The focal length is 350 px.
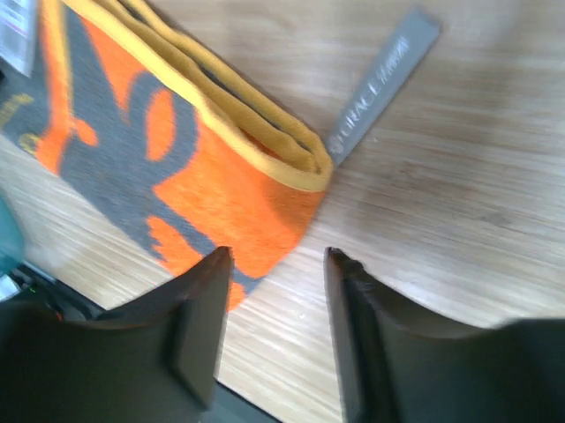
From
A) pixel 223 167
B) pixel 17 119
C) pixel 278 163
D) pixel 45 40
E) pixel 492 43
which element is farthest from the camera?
pixel 17 119

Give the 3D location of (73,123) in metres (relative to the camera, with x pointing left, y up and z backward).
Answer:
(0.128, 0.053, -0.209)

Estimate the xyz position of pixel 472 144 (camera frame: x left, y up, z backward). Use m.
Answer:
(-0.062, 0.022, -0.112)

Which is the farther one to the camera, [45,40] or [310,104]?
[45,40]

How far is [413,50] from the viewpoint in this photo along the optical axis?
0.108 m

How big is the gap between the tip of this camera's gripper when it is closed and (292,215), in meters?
0.019

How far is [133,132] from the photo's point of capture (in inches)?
7.15

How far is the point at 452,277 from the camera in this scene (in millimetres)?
141

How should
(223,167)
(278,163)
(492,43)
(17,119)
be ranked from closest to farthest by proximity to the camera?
(492,43)
(278,163)
(223,167)
(17,119)

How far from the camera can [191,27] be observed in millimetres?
147

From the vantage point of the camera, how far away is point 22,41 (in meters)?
0.184

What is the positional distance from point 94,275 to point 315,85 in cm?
33.4

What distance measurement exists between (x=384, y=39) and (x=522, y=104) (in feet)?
0.150

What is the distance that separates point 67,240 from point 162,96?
0.273m

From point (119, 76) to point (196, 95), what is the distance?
5.3cm

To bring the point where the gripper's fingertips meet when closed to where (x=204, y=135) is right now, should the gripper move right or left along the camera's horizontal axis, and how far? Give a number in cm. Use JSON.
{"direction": "left", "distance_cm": 3.2}

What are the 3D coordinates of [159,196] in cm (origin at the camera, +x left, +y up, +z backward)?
(7.1, 0.9, -19.7)

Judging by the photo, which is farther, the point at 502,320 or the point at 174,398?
the point at 502,320

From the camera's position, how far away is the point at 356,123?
13.0 cm

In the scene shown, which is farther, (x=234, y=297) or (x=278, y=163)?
(x=234, y=297)

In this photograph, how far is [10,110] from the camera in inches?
9.17

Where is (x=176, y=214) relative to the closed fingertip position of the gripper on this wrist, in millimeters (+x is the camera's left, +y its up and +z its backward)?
(59, 16, -47)

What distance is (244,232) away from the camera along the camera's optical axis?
0.577ft

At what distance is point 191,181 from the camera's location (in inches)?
6.98

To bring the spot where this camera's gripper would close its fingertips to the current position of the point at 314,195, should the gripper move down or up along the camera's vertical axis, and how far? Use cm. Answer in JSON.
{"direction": "up", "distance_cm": 2.5}

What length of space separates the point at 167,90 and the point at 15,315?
0.433ft

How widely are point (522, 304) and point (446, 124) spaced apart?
0.250ft
